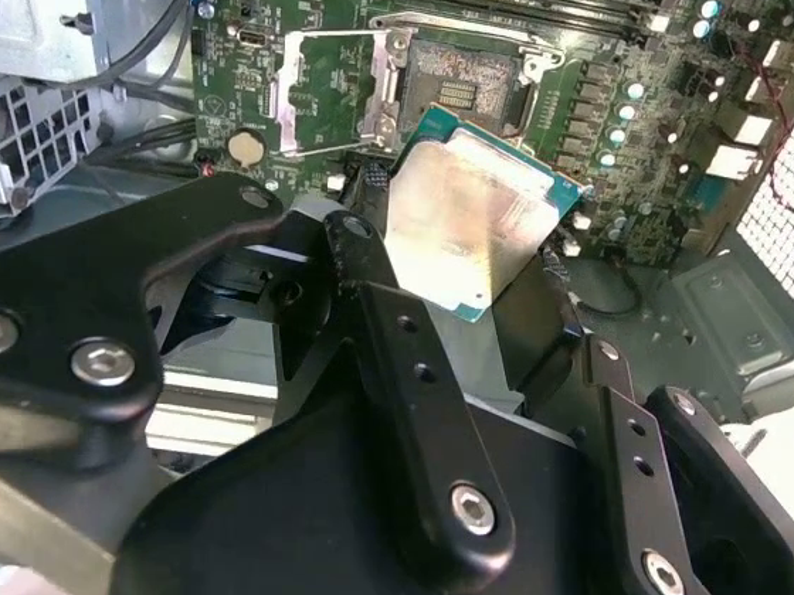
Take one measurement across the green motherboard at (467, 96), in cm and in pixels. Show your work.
Actual size ≈ 30.1 cm
Edges: (196, 96), (762, 96)
Size in the image = 762 - 196 = 566 px
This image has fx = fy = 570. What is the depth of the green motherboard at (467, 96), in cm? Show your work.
Distance = focal length · actual size / size in the image = 570 · 30.1 / 566 = 30.3 cm
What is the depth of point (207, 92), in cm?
30.9
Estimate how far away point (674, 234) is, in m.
0.342
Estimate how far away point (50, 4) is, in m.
0.207
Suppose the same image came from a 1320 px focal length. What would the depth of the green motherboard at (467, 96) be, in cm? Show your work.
Distance = focal length · actual size / size in the image = 1320 · 30.1 / 566 = 70.2 cm
